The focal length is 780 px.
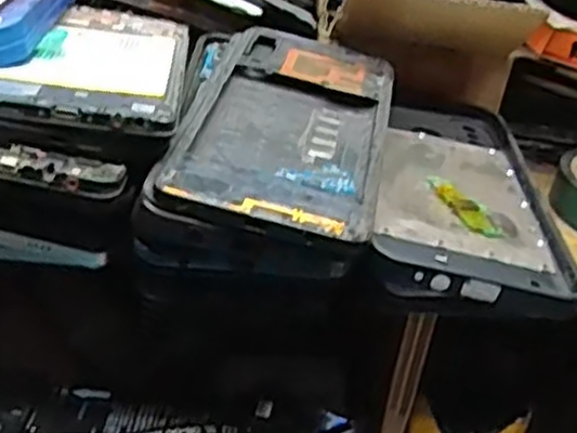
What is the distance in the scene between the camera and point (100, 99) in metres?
0.269

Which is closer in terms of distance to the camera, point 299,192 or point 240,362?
point 299,192

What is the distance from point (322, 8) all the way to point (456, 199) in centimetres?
13.7

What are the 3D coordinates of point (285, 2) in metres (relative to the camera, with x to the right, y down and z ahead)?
(-0.002, -0.106, 0.390)

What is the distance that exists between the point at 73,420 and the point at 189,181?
0.424 ft

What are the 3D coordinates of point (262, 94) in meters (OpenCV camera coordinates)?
(-0.011, -0.052, 0.338)

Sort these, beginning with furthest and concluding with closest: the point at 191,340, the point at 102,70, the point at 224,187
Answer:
the point at 191,340
the point at 102,70
the point at 224,187

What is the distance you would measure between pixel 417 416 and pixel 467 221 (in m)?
0.140

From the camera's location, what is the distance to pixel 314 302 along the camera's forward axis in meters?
0.399

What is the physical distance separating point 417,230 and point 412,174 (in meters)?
0.046

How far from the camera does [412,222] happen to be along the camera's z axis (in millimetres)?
297

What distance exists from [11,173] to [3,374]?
0.151 meters

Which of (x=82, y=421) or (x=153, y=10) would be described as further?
(x=153, y=10)

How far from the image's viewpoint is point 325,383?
391mm

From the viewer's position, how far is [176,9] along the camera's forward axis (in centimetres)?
39.1

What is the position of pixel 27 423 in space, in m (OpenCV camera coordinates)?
(-0.107, 0.085, 0.318)

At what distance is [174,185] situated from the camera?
10.07 inches

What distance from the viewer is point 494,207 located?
12.89 inches

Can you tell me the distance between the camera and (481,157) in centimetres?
36.7

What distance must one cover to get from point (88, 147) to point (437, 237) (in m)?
0.130

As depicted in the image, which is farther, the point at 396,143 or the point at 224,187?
the point at 396,143

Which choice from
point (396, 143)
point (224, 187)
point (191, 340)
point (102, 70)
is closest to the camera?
point (224, 187)

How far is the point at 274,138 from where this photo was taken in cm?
30.6
